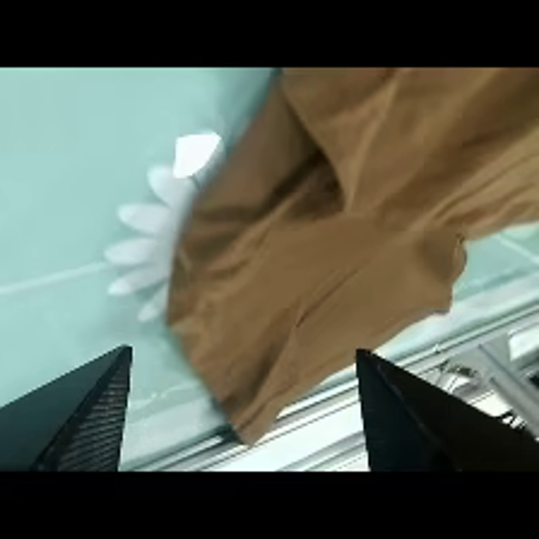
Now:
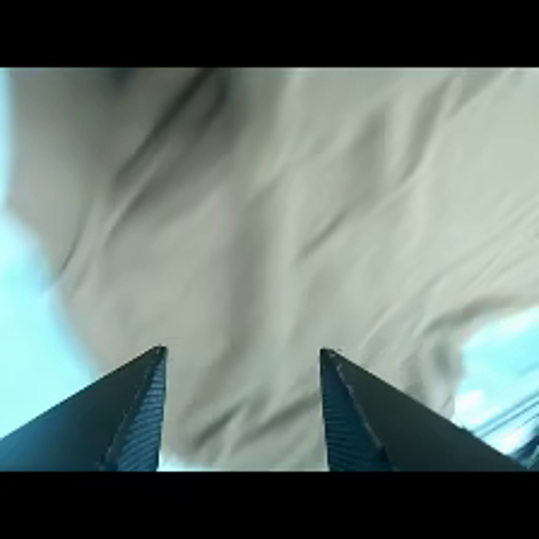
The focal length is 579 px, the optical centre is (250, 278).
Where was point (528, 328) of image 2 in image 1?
out of view
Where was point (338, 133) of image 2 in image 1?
out of view
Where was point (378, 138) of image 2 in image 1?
out of view
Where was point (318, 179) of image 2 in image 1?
out of view
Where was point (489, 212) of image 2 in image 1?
out of view
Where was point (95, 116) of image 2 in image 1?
out of view
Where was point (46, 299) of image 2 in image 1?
out of view
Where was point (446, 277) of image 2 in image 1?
out of view
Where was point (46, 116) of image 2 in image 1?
out of view
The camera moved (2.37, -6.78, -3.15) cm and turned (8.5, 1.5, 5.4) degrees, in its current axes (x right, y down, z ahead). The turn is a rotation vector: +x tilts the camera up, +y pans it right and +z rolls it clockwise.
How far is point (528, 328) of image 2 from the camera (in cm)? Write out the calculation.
Match in image 1: out of view, so can't triangulate
Estimated depth ≈ 49.5 cm
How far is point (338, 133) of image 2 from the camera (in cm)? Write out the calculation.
Match in image 1: out of view, so can't triangulate
Estimated depth ≈ 24.7 cm
